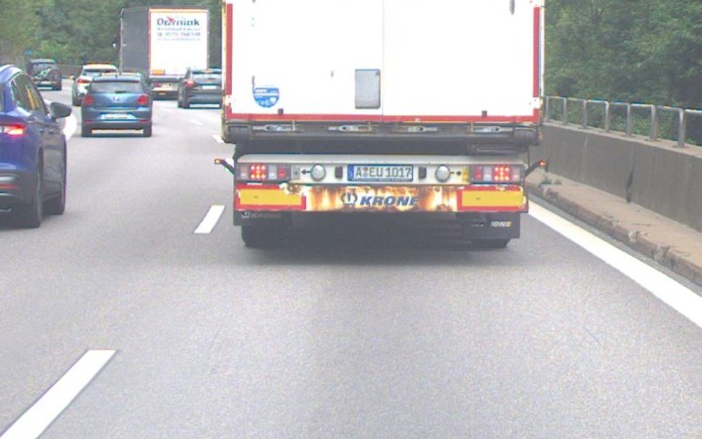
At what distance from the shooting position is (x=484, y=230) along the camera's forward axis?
2399cm

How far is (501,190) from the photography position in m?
22.2

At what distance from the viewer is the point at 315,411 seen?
13318 millimetres

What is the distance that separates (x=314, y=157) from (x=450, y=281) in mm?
1495

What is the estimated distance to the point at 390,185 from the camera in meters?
22.4

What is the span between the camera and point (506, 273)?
22.7 m

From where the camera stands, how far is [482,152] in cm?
2258

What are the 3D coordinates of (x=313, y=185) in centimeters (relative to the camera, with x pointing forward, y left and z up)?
(2246, 28, 26)

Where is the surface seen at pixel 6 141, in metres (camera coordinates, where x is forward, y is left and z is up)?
(26.99, 3.21, 0.72)

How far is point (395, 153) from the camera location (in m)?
25.8

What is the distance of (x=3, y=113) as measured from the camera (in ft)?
88.4

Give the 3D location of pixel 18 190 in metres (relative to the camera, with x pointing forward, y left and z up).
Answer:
(27.07, 3.10, 0.27)

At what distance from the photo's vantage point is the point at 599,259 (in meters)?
24.4
